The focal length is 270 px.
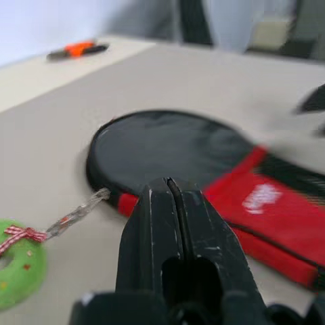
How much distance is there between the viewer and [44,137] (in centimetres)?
34.3

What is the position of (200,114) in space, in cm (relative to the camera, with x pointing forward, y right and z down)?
(36.9, 5.1, -6.5)

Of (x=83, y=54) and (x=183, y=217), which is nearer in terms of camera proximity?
(x=183, y=217)

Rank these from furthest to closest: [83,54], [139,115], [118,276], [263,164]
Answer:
[83,54]
[139,115]
[263,164]
[118,276]

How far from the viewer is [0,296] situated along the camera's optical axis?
16.6 cm

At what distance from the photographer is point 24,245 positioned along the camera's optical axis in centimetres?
19.5

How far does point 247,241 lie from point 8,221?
0.623 ft

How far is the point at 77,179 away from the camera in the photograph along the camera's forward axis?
27.3 centimetres

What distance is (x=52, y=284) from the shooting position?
0.181m

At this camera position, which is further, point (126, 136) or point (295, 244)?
point (126, 136)

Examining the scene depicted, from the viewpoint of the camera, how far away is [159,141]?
0.318m

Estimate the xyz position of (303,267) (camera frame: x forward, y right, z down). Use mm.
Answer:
(178, 92, 69)

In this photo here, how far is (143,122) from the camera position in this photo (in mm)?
353

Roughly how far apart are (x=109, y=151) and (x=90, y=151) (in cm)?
2.1

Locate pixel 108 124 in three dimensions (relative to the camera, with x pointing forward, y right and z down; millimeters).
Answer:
(347, -71, -50)

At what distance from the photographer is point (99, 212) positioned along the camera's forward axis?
23.5 centimetres

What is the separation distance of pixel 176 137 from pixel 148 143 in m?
0.036

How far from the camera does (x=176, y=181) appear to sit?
0.086m

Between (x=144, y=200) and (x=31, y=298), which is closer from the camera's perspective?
(x=144, y=200)

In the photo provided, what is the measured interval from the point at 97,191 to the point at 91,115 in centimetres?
17.7

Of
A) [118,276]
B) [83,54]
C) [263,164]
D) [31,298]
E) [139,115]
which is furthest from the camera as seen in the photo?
[83,54]

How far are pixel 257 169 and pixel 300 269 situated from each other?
0.367ft

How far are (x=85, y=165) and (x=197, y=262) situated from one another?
0.810 ft
